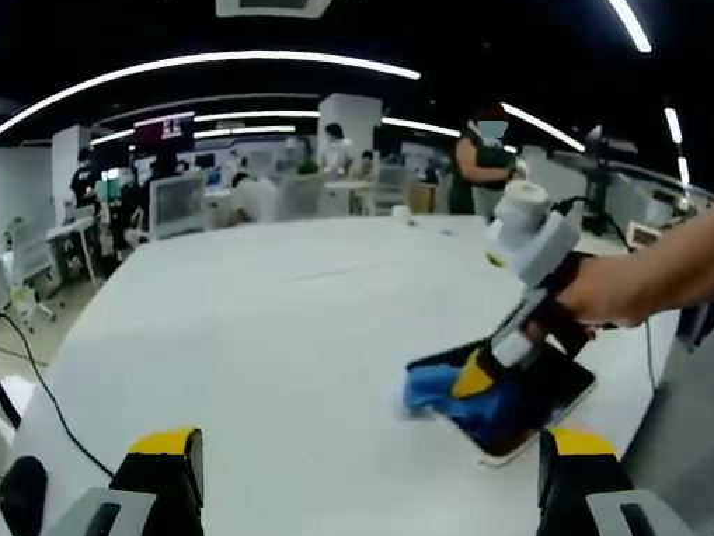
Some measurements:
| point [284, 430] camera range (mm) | 239 |
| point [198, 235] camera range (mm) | 1034 |
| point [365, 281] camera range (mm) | 589 |
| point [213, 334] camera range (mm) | 389 |
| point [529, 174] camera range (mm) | 1161 |
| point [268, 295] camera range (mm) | 517 |
